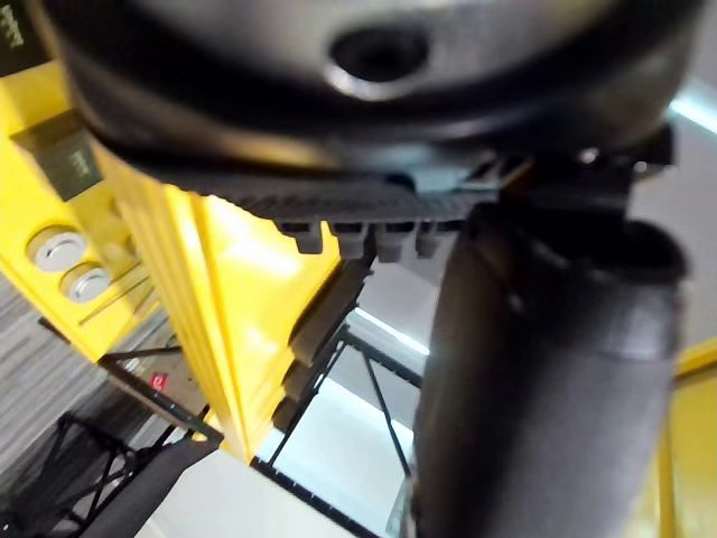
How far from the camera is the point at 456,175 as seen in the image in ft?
0.182

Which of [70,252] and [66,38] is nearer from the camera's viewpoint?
[66,38]

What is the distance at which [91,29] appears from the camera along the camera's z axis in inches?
1.61

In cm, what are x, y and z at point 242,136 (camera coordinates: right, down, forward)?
(-2.0, -2.3, 5.1)

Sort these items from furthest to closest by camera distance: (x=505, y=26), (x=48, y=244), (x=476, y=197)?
(x=48, y=244), (x=476, y=197), (x=505, y=26)

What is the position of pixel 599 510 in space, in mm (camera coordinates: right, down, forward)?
(35, 34, 51)

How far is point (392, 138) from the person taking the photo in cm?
5.0

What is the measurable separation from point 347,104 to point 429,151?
0.014 m

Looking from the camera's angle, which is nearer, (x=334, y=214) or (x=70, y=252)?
(x=334, y=214)

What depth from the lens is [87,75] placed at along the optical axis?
4.5cm

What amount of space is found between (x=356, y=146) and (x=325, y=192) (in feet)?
0.044

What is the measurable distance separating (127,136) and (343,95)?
3.5 centimetres

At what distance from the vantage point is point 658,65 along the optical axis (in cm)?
4.2

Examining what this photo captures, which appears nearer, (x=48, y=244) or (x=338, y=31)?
(x=338, y=31)

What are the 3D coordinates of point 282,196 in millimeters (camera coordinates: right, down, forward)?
(-17, -17, 64)

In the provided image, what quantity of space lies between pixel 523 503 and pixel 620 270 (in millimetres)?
39

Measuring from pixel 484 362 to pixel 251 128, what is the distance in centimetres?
5.2

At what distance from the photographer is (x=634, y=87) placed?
0.044 m

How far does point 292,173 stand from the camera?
0.057 metres

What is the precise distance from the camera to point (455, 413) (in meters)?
0.062

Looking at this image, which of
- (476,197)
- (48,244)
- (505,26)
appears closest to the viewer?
(505,26)

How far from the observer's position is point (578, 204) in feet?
0.164
